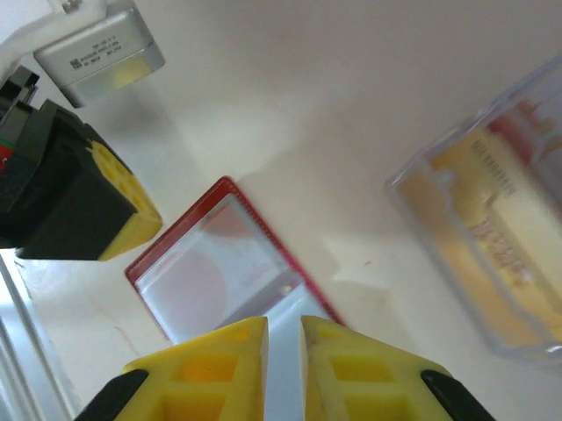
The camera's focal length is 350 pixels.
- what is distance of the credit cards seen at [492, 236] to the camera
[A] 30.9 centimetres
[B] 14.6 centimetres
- B
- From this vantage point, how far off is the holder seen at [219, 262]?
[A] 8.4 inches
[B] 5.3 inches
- A
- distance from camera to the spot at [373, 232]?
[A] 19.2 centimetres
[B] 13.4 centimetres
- A
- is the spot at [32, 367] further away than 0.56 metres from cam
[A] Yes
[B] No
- B
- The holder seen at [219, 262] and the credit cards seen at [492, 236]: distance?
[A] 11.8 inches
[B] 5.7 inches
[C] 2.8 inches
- B
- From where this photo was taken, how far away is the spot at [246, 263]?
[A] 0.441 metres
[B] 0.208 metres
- B
